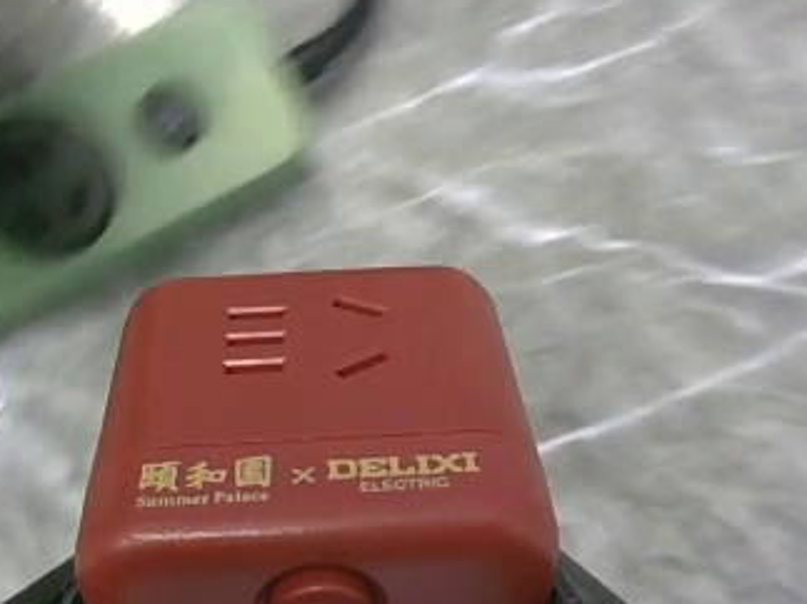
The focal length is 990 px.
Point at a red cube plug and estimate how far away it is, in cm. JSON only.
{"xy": [323, 572], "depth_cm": 11.1}
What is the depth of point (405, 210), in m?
0.28
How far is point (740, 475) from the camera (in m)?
0.29
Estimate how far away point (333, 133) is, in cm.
27.5
